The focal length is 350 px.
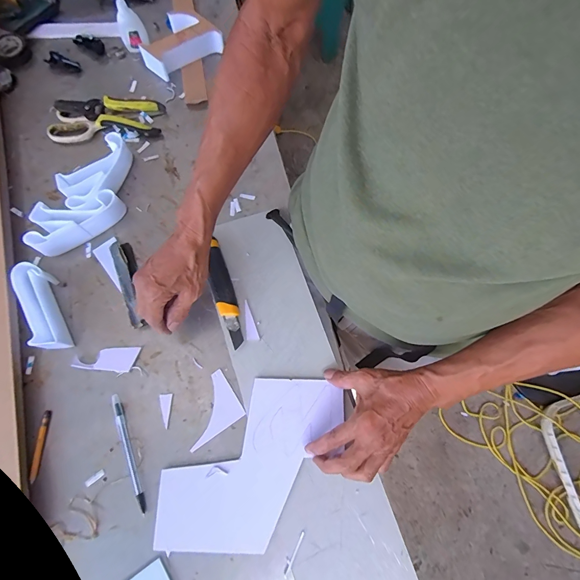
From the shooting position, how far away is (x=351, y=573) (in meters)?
0.419

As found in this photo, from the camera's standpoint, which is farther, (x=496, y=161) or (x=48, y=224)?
(x=48, y=224)

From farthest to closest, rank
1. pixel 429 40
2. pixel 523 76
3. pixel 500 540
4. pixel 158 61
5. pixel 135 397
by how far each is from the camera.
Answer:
pixel 500 540 → pixel 158 61 → pixel 135 397 → pixel 429 40 → pixel 523 76

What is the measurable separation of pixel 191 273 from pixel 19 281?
266 mm

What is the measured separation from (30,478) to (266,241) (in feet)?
1.448

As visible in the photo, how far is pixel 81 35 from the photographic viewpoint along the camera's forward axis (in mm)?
648

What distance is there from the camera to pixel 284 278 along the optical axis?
0.526 meters

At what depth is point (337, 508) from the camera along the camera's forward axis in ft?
1.428

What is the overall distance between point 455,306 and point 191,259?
0.284 meters

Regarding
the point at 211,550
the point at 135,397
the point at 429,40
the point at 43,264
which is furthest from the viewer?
the point at 43,264

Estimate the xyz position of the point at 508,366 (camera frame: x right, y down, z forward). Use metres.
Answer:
(0.227, 0.079, 0.361)

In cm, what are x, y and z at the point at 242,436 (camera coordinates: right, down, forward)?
(-6.2, 19.2, 45.5)

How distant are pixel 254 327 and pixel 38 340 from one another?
0.931 feet

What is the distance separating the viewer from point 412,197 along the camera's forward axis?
27.3 centimetres

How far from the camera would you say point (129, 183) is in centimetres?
57.3

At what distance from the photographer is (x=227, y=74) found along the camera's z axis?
0.365m

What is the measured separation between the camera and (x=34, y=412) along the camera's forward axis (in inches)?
18.25

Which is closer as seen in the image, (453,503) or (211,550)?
(211,550)

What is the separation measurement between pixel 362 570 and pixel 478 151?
0.471 metres

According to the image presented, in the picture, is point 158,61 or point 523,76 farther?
point 158,61

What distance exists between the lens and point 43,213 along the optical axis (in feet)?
1.672

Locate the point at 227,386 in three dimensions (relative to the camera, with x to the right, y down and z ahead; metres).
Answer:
(-0.086, 0.133, 0.478)

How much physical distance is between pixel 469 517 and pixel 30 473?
1224 mm
